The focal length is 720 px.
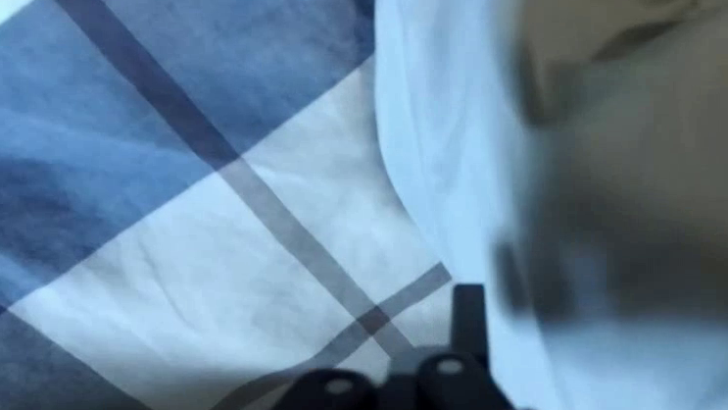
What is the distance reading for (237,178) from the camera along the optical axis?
0.724 feet

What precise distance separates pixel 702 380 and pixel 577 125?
5.5 cm

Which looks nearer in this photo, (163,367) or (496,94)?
(496,94)

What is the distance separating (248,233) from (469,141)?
0.301 ft

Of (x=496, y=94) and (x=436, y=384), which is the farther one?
(x=496, y=94)

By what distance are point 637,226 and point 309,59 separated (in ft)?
0.369

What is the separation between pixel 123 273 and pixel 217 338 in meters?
0.037

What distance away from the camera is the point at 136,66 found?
206mm

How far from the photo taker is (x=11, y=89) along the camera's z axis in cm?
20.5

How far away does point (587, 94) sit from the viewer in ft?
0.482

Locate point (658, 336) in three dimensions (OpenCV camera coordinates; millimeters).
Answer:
(58, 26, 134)

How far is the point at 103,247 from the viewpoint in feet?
0.731

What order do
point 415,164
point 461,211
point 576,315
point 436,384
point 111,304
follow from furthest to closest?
point 111,304 > point 415,164 > point 461,211 > point 576,315 > point 436,384

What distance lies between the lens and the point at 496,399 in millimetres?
111

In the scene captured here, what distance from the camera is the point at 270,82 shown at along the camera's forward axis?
21.2 cm

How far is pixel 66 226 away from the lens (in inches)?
8.63

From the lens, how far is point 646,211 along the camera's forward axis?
0.133 metres

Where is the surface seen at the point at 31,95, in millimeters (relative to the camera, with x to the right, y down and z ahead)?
(-87, -28, 206)

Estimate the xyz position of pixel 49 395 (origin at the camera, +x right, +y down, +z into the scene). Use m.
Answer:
(-0.098, 0.060, 0.237)

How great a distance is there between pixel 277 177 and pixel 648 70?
0.116m

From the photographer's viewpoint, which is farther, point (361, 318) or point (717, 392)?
point (361, 318)

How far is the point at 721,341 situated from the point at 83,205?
0.174 meters

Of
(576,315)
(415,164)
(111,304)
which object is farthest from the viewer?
(111,304)
